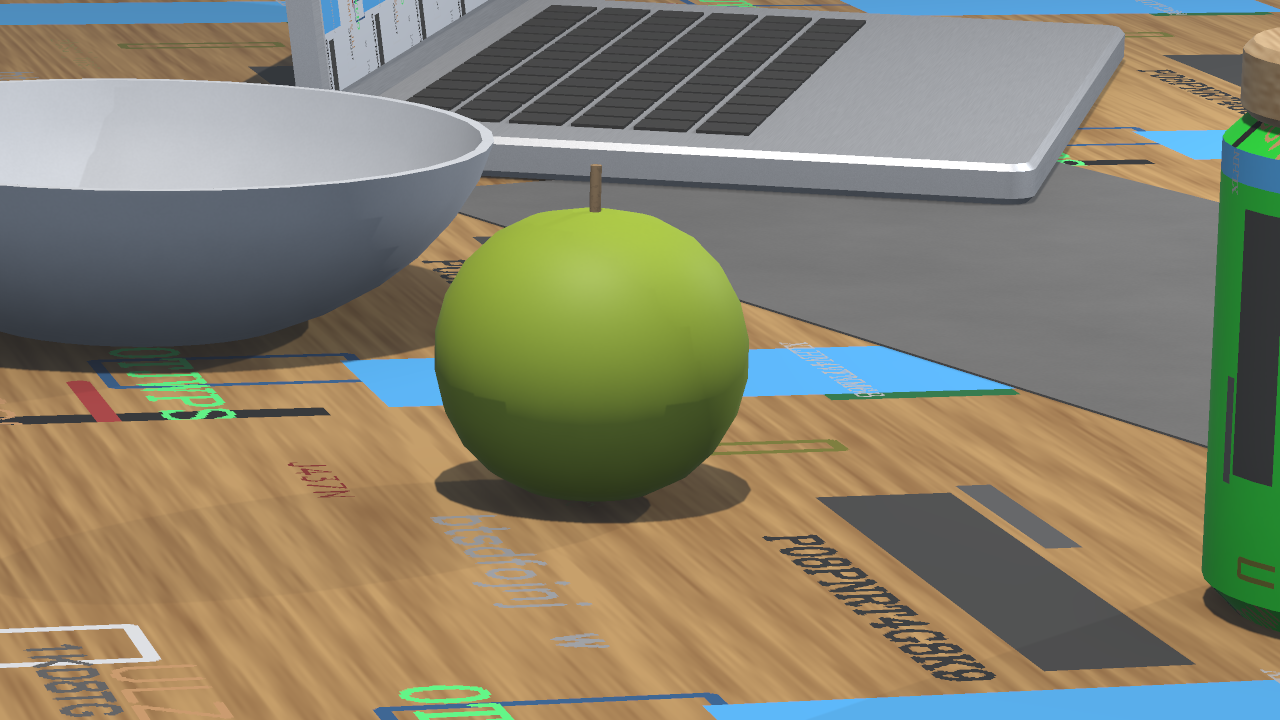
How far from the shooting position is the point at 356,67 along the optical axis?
1.618m

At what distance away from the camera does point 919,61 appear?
1750 mm

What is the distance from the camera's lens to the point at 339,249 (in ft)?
4.216

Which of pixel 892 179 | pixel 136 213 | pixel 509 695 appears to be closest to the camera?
pixel 509 695

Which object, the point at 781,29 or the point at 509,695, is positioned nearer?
the point at 509,695

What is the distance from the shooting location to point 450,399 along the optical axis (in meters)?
1.144

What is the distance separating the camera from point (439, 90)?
5.421ft

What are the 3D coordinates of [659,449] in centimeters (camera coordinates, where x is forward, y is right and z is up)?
(113.3, 0.4, -1.9)

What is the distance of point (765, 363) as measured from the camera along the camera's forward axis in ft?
4.303

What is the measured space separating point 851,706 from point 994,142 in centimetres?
60.9

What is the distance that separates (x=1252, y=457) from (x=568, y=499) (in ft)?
0.551

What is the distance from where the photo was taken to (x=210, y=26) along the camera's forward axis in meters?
1.880

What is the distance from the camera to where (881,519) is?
1147mm

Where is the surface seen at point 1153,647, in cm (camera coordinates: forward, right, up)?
(104.4, 10.1, -5.7)

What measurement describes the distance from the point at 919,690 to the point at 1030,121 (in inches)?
25.17

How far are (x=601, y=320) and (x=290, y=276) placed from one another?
0.587 ft

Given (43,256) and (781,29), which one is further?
(781,29)

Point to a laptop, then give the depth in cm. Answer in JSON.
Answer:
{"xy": [727, 90], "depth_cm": 166.8}
